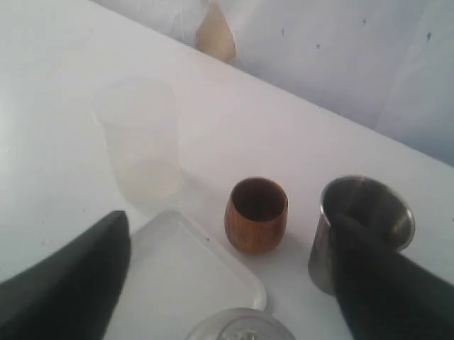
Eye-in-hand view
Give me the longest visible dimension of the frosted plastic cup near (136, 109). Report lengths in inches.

6.4 in

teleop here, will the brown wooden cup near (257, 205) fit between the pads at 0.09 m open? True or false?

True

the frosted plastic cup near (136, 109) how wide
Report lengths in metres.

0.086 m

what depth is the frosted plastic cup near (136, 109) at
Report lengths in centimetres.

46.1 cm

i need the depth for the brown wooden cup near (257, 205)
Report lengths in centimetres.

44.7 cm

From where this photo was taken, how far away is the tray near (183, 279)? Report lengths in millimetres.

414 mm

